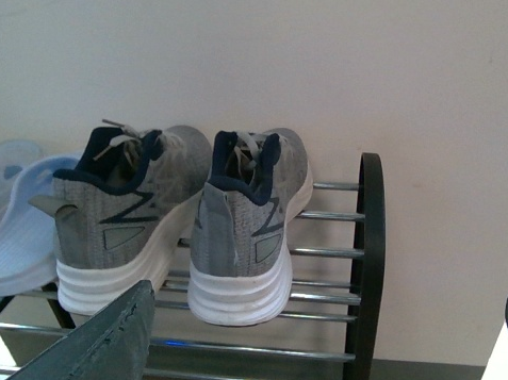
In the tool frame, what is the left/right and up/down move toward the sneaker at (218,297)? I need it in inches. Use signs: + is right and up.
-2.7, -6.2

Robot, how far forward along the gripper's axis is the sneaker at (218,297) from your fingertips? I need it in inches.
6.7

